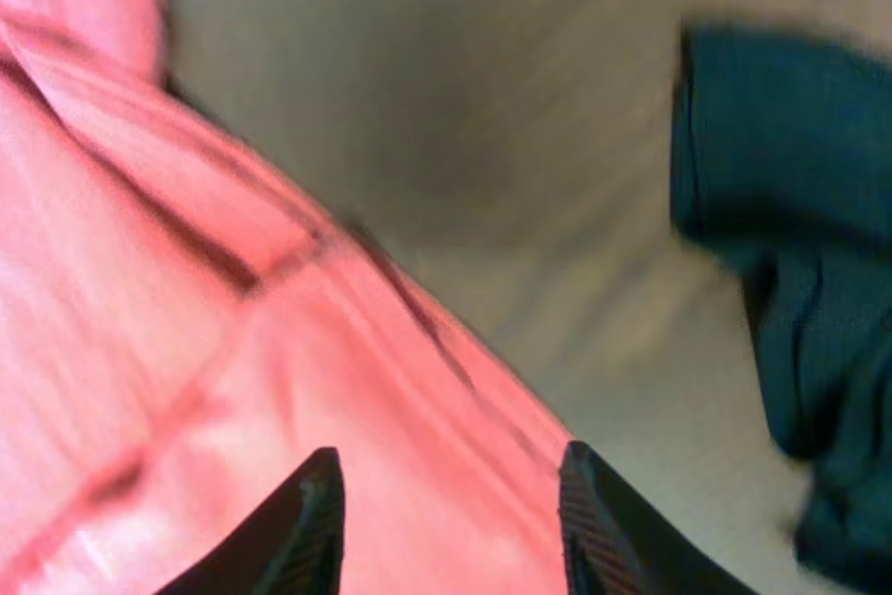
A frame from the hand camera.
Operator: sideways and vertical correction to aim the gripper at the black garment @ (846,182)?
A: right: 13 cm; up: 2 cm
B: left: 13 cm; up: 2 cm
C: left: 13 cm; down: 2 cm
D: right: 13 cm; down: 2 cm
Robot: A: right: 13 cm; up: 2 cm
